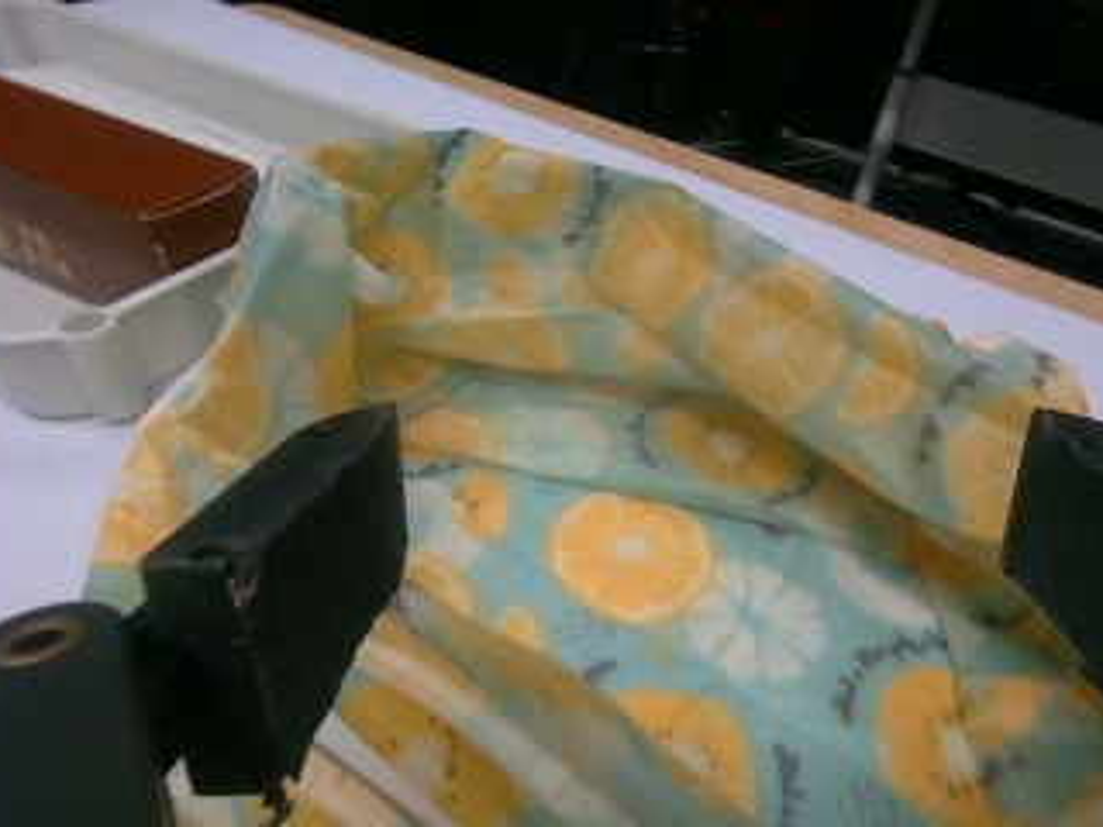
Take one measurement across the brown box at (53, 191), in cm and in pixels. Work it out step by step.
Physical size ≈ 6.8 cm
Endpoints: (25, 273), (84, 107)
Size in the image = √((84 - 25)² + (273 - 107)²) = 176 px
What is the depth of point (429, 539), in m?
0.227
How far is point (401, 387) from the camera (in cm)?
26.6
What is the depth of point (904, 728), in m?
0.201
